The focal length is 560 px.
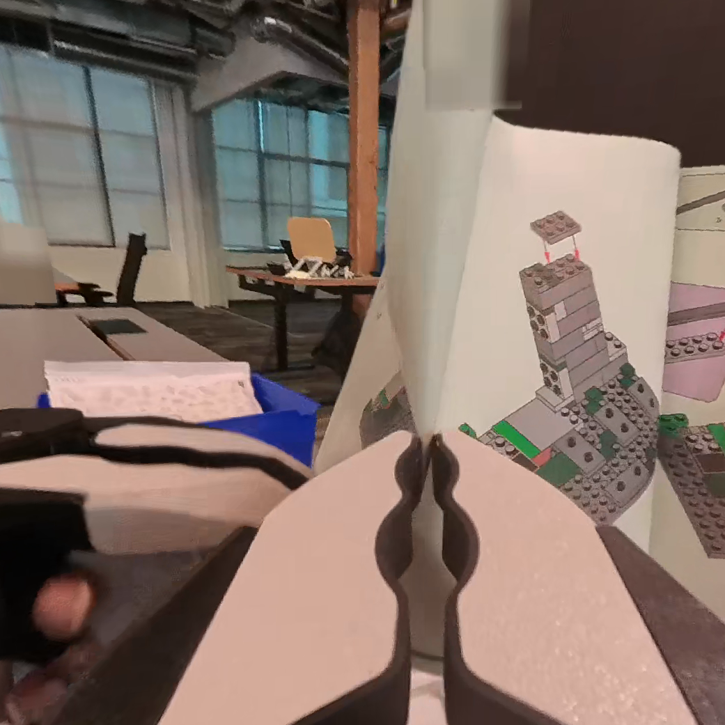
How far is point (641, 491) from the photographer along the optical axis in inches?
7.86

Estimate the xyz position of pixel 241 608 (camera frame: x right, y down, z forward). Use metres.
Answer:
(-0.017, 0.036, 0.077)

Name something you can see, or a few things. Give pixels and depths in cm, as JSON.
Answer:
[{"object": "blue bin", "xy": [284, 419], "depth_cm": 70.9}, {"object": "white paper bag", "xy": [150, 391], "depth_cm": 80.4}, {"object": "raised page", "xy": [454, 253], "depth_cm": 13.5}]

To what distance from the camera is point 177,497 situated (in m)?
0.14

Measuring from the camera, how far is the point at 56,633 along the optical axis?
139 millimetres

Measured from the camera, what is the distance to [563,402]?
213 mm

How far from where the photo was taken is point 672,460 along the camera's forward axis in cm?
19.7

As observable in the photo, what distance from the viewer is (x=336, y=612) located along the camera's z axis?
7.4cm

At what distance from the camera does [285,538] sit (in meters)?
0.09

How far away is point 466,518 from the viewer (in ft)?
0.30
